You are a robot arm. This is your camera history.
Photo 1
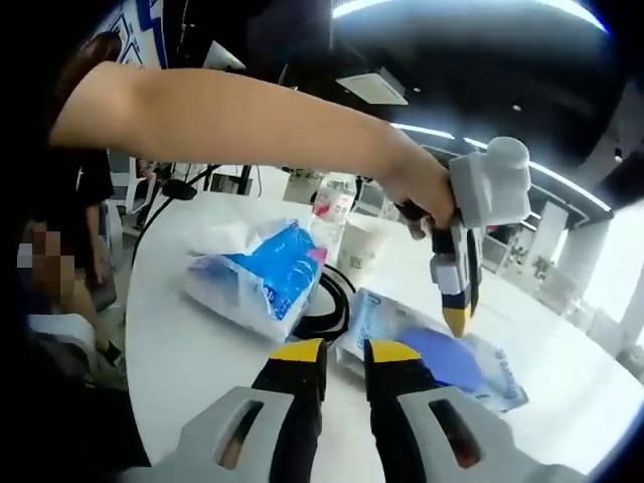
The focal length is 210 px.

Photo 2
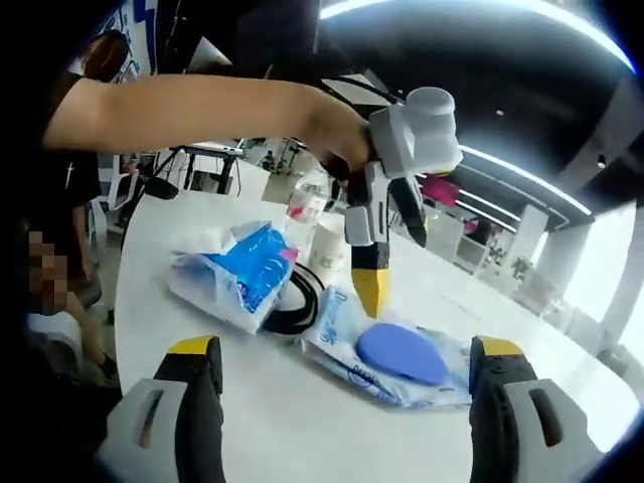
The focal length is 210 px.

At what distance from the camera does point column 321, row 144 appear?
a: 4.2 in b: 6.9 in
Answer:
b: 6.9 in
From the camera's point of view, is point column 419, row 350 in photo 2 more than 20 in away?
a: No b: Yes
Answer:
a: No
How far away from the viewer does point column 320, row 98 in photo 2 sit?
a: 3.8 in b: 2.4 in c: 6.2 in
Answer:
c: 6.2 in
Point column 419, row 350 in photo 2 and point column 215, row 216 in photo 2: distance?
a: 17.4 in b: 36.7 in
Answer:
a: 17.4 in
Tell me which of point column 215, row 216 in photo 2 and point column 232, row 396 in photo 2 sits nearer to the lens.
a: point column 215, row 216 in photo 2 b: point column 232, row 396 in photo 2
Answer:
b: point column 232, row 396 in photo 2
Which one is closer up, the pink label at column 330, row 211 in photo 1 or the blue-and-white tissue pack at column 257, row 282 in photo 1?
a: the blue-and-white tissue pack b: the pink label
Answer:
a: the blue-and-white tissue pack
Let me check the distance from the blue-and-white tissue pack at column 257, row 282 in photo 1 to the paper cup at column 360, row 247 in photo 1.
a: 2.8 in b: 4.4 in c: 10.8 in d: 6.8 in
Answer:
d: 6.8 in
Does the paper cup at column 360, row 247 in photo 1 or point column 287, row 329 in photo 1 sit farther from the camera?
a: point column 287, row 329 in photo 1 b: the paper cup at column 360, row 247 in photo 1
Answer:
b: the paper cup at column 360, row 247 in photo 1
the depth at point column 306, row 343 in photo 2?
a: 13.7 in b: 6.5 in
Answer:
b: 6.5 in
